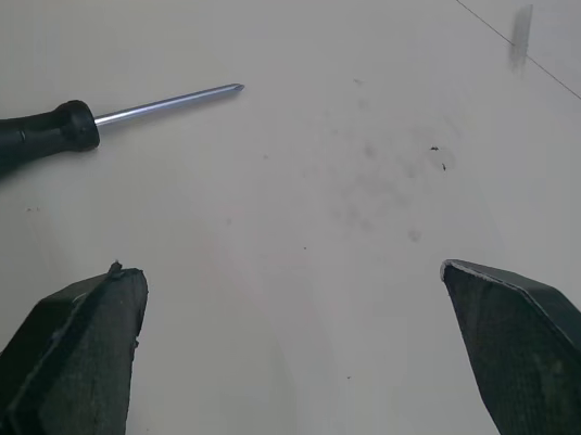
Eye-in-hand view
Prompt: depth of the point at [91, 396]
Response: Approximately 0.065 m.

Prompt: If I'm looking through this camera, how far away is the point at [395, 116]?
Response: The point at [395, 116] sits about 0.250 m away.

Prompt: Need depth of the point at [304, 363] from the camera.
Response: Roughly 0.172 m.

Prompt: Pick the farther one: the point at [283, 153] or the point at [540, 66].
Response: The point at [540, 66] is more distant.

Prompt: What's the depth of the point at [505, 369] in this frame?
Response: About 0.076 m from the camera.

